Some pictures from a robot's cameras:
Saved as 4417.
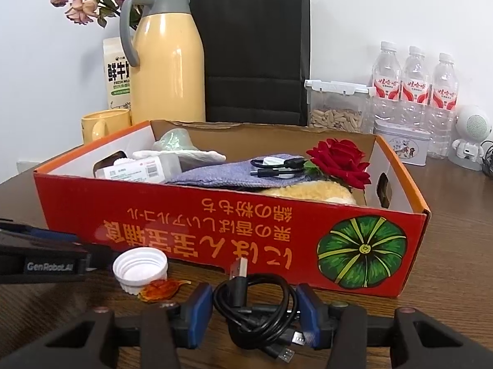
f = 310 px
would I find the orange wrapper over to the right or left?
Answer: left
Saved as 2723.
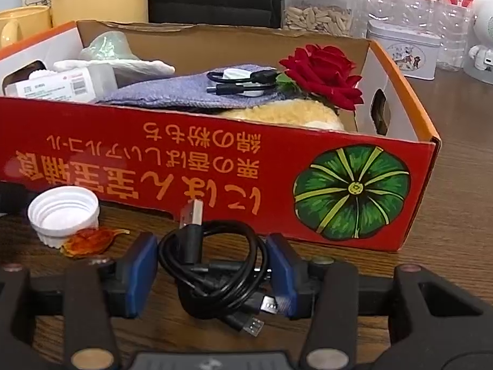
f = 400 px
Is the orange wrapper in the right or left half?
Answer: left
